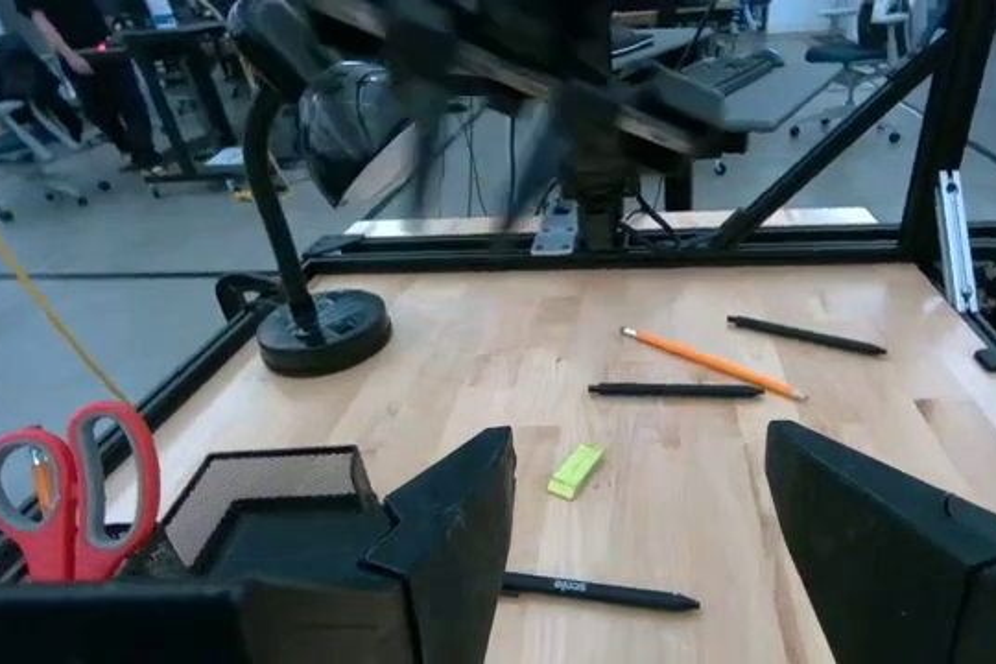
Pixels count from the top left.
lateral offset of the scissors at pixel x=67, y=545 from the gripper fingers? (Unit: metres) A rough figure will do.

0.25 m to the left.

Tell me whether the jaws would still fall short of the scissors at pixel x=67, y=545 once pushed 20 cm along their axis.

No.

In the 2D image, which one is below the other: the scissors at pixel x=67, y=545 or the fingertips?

The scissors at pixel x=67, y=545.

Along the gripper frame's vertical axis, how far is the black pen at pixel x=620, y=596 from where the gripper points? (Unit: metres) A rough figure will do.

0.20 m down.

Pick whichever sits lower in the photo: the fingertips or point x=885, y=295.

The fingertips.

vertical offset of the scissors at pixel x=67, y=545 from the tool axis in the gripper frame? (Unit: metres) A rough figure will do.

0.13 m down.

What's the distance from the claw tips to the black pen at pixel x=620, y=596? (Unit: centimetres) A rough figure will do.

27 cm.

